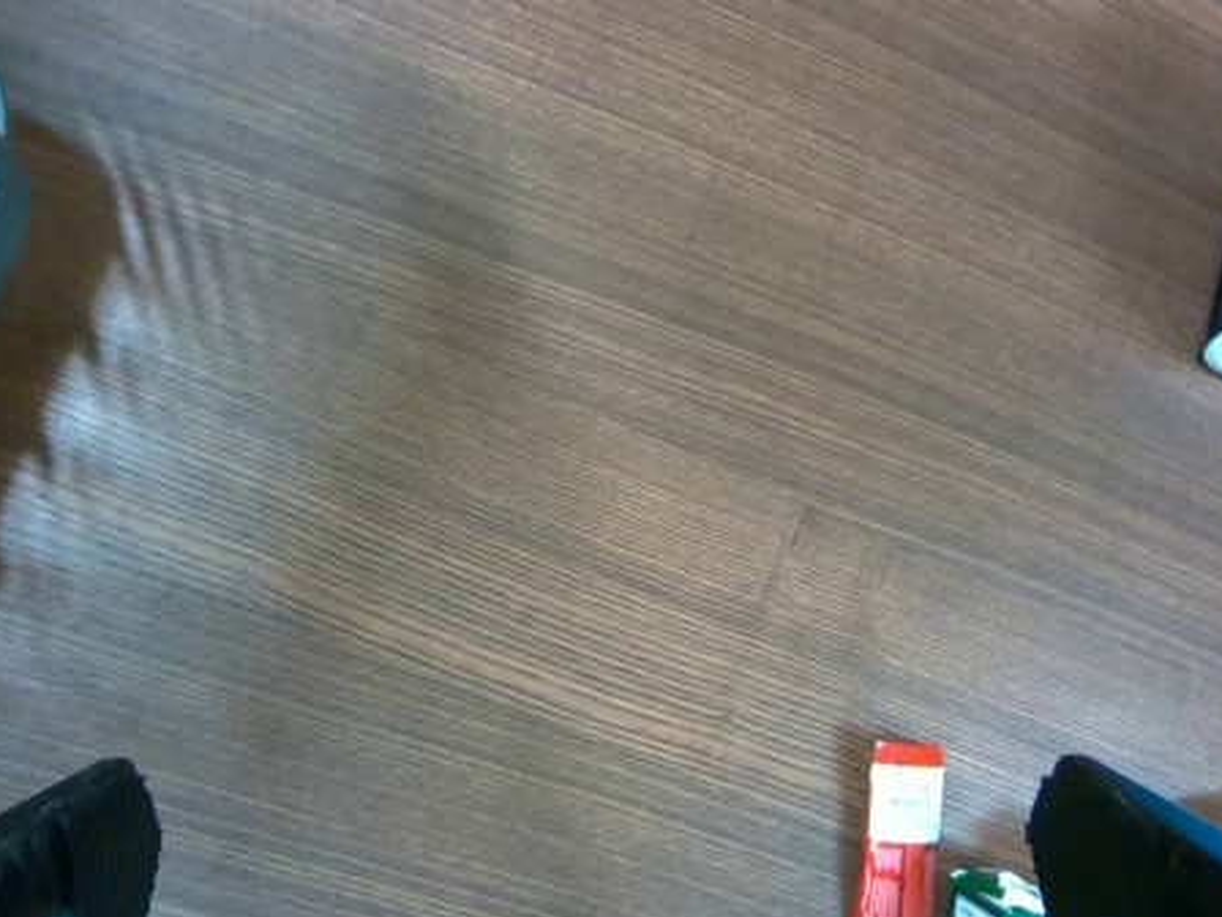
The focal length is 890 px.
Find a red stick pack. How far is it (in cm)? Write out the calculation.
Location: (898, 885)
Edge pixels: (865, 861), (932, 867)
Span in pixels = √((932 − 865)² + (867 − 861)²) = 67 px
Physical span ≈ 2.4 cm
Depth = focal length × physical span / span in pixels = 890 × 2.4 / 67 = 31.9 cm
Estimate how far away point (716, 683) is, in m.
0.304
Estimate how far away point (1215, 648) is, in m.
0.341
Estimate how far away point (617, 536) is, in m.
0.305
